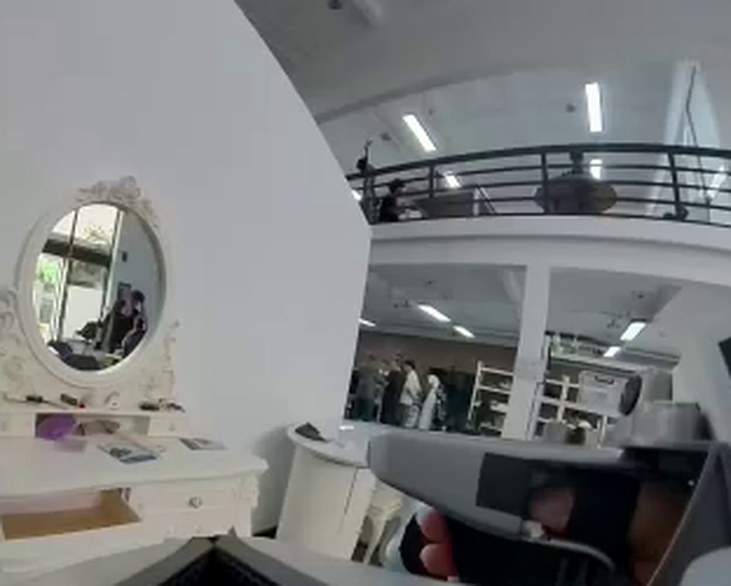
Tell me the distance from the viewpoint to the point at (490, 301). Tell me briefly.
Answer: The point at (490, 301) appears at a camera distance of 222.7 in.
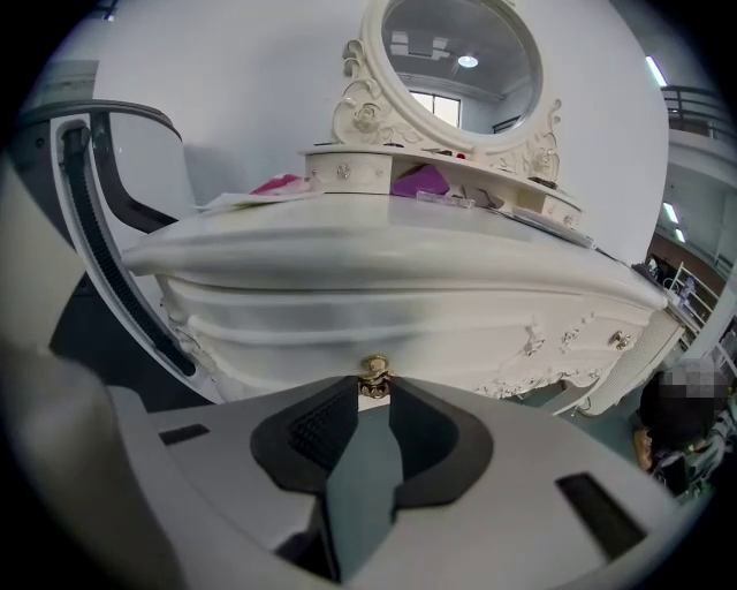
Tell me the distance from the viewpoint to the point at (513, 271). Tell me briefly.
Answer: The point at (513, 271) appears at a camera distance of 3.8 in.
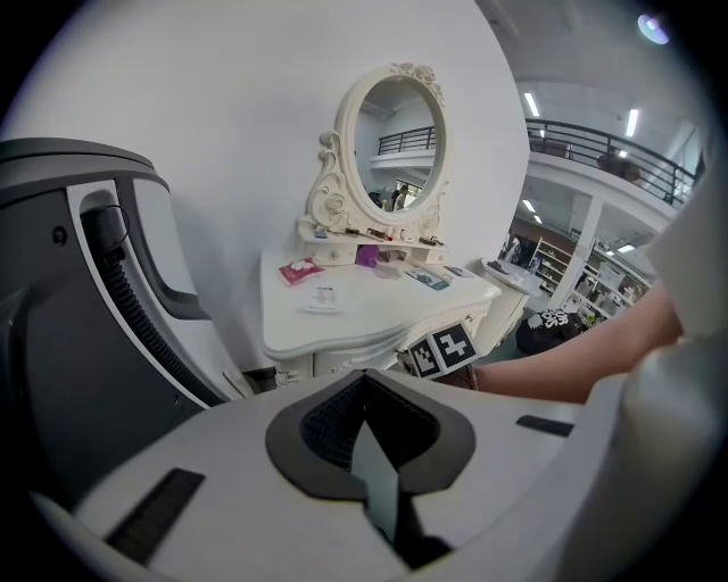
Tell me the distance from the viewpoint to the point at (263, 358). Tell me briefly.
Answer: The point at (263, 358) appears at a camera distance of 30.6 in.
